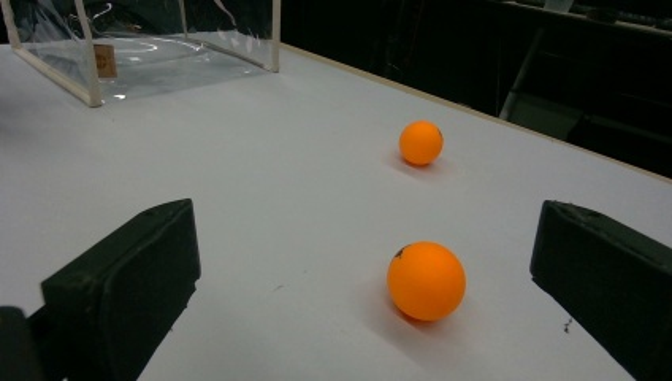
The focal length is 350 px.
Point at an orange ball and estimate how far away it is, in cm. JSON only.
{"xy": [425, 273], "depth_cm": 16.7}
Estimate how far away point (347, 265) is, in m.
0.212
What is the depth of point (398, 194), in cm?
28.5
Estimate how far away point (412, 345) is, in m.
0.174
